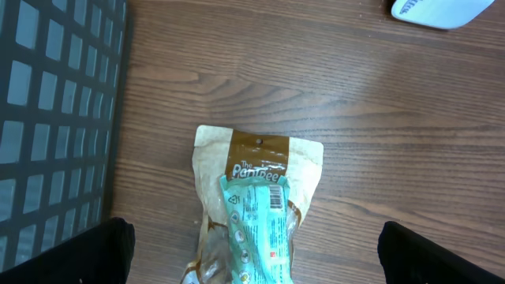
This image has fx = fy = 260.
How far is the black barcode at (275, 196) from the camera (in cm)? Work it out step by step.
Actual size ≈ 2.5 cm
Edges: (275, 184), (276, 208)
Size in the image = sqrt((276 - 275)^2 + (208 - 184)^2) = 24 px
Distance = focal length * actual size / size in the image = 260 * 2.5 / 24 = 27.1 cm
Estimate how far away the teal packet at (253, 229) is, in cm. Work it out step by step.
Actual size ≈ 6.0 cm
Edges: (228, 230), (286, 229)
Size in the image = sqrt((286 - 228)^2 + (230 - 229)^2) = 58 px
Distance = focal length * actual size / size in the image = 260 * 6.0 / 58 = 26.9 cm
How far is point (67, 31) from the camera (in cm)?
19.0
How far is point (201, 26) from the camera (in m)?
0.32
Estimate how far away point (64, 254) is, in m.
0.07
